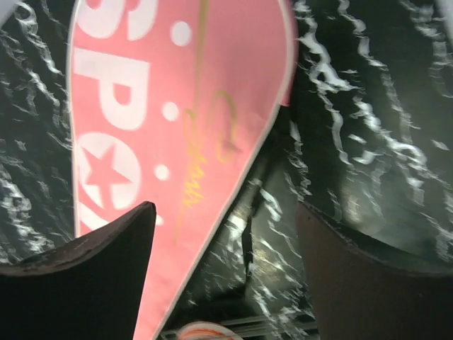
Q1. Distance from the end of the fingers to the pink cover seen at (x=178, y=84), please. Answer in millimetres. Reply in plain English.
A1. Estimated at 185 millimeters.

